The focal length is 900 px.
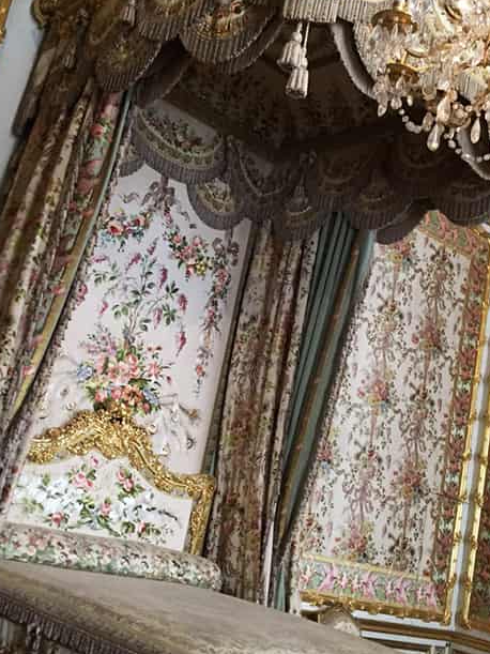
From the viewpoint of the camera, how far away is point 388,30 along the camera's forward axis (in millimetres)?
2376

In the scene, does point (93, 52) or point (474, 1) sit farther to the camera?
point (93, 52)

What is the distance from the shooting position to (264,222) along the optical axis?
417 cm

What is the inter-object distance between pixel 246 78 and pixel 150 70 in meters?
0.71

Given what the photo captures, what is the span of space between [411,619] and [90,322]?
8.84ft

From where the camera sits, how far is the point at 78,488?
3615 millimetres

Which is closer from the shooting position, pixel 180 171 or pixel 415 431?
pixel 180 171

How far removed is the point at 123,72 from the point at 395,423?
2.89m

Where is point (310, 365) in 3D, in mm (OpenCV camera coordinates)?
(291, 170, 3995)

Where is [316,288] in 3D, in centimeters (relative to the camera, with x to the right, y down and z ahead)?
(32, -18, 407)

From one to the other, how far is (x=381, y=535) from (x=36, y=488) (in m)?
2.23

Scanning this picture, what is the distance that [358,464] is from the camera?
4904mm

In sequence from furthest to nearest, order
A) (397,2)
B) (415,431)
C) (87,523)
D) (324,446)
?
(415,431) > (324,446) > (87,523) > (397,2)

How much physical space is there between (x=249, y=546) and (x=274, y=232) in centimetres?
141

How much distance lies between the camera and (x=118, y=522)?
12.2 ft

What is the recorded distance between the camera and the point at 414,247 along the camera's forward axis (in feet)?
17.3

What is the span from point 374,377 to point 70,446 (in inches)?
79.4

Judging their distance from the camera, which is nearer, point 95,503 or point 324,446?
point 95,503

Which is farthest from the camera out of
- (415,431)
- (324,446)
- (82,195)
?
(415,431)

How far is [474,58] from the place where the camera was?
8.69 feet

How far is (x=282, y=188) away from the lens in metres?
4.03

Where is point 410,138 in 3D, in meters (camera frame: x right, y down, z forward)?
(0.65, -0.74, 3.54)

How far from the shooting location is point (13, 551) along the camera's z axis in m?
3.20
